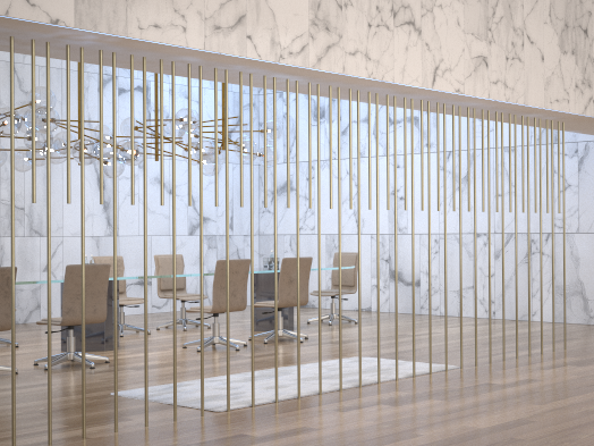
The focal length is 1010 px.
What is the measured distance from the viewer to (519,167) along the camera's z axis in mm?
14258

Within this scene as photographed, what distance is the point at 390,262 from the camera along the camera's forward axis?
15.9m

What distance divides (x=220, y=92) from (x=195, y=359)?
802 centimetres

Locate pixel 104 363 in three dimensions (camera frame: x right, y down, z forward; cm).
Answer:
(-189, 139, 1007)

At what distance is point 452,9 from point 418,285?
24.1ft

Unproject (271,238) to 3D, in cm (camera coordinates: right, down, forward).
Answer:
(-44, 28, 1785)

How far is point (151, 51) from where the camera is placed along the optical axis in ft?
22.4

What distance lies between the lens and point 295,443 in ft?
20.1

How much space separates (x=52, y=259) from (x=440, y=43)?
8331 millimetres

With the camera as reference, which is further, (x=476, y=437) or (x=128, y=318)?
(x=128, y=318)

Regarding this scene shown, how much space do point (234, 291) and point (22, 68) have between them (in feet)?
18.8

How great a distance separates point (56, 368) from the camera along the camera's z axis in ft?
32.1

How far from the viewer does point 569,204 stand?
44.9ft

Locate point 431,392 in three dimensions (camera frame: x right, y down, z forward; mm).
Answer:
(1072, 1347, 7964)

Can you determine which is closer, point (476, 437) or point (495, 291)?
point (476, 437)

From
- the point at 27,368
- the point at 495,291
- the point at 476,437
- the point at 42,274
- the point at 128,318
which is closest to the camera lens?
the point at 476,437

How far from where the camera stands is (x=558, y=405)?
23.8ft

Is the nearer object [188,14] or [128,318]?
[188,14]

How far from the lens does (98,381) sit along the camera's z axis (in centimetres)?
882

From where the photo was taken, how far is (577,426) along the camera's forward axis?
6470 mm

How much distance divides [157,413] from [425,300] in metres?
8.75

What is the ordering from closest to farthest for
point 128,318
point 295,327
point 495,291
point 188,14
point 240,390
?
point 188,14 → point 240,390 → point 295,327 → point 495,291 → point 128,318

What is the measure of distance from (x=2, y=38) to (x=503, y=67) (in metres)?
4.82
